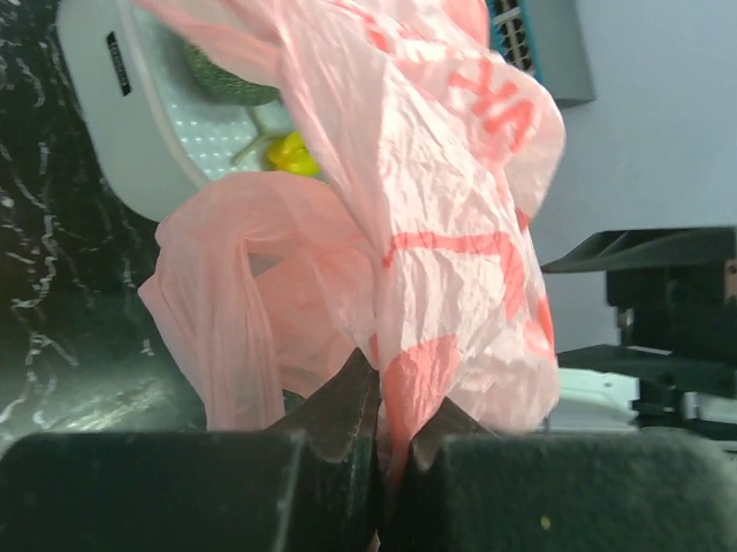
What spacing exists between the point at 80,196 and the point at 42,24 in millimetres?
150

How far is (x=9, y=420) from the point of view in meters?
0.381

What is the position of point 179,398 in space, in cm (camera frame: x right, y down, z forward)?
(-18.3, 11.9, 48.9)

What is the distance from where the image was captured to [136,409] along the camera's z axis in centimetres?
45.5

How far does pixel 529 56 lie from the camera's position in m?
0.520

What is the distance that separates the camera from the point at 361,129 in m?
0.109

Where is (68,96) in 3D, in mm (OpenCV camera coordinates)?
(-264, -159, 448)

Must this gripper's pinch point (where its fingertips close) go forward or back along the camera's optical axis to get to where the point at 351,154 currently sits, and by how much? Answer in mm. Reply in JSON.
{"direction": "back", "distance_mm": 41}

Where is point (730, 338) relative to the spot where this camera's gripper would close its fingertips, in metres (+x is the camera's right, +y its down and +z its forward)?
(0.232, 0.022, 0.161)

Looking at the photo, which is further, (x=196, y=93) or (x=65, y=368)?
(x=196, y=93)

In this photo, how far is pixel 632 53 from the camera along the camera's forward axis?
28.68 inches

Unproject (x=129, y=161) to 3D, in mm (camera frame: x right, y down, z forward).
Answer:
(-195, -94, 414)

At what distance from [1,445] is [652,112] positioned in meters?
0.877

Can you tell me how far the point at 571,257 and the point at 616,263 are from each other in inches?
1.26

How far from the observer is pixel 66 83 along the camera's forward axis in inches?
17.65

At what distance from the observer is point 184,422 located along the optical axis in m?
0.489

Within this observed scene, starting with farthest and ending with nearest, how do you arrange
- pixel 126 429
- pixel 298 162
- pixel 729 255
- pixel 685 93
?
1. pixel 685 93
2. pixel 298 162
3. pixel 126 429
4. pixel 729 255

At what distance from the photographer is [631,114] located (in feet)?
2.468

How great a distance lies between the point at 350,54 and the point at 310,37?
10 mm

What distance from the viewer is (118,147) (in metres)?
0.416

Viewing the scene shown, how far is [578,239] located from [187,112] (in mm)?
653

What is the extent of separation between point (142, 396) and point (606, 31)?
2.611 ft

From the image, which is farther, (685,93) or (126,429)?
(685,93)

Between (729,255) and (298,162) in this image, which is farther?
(298,162)

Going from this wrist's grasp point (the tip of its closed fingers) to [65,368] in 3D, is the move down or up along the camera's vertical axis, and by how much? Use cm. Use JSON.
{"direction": "down", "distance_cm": 5.7}

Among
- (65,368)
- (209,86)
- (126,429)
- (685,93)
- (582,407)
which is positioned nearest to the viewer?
(65,368)

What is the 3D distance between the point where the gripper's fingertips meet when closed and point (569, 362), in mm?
240
